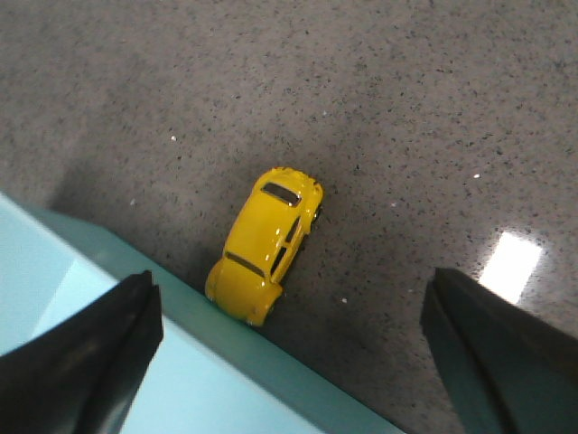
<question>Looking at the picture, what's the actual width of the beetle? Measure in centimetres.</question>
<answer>4.7</answer>
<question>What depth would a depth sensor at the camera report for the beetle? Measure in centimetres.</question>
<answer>27.4</answer>
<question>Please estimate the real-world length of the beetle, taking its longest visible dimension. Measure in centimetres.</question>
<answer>10.6</answer>
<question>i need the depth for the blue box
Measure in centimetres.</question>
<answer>30.4</answer>
